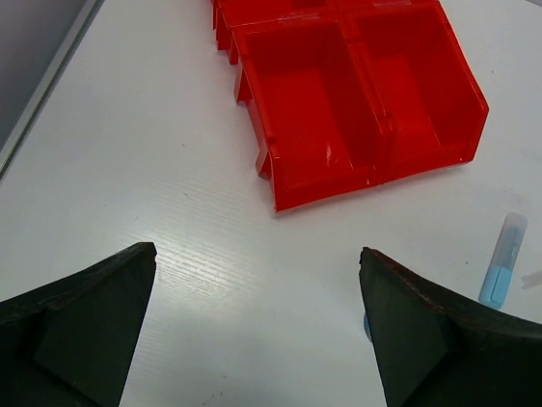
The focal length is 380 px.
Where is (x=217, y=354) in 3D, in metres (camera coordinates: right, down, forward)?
(-0.052, 0.146, 0.362)

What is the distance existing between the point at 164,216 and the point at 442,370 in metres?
0.345

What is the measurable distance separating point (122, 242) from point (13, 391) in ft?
1.061

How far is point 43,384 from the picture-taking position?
0.255 feet

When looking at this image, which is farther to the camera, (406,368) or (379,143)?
(379,143)

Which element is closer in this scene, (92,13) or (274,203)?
(274,203)

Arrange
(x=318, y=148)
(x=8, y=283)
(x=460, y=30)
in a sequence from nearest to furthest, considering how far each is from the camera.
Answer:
(x=8, y=283), (x=318, y=148), (x=460, y=30)

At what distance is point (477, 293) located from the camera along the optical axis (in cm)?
42.0

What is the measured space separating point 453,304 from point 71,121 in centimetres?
41.8

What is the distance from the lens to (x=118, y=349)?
0.376 ft

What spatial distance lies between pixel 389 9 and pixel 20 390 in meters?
0.449

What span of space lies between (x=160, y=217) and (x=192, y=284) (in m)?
0.076

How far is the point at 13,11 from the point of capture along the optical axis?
14.91 inches

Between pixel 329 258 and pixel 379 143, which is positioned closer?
pixel 379 143

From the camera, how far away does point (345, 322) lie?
0.389 m

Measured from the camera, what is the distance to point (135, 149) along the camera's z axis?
40.3cm

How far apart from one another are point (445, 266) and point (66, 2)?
535mm

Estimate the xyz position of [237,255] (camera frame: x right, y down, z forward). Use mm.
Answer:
(-34, 53, 390)

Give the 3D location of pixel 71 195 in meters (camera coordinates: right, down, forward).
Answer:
(-0.201, -0.008, 0.380)

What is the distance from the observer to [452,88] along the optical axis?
421 millimetres

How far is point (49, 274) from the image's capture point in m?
0.358

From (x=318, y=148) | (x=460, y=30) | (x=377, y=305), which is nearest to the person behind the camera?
(x=377, y=305)

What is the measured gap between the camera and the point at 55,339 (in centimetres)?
8.2
